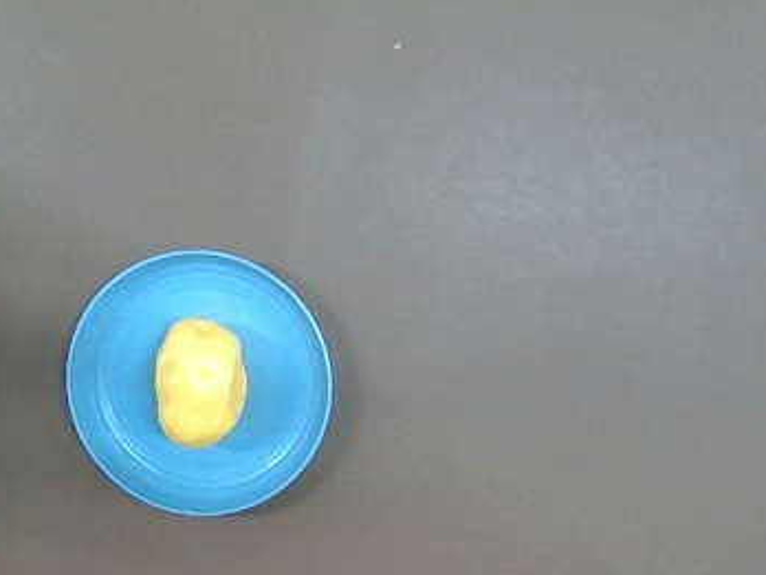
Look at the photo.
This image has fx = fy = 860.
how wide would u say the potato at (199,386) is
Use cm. around 6.6cm
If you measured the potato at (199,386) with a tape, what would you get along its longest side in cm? around 9.3cm
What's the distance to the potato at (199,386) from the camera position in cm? around 60.4cm
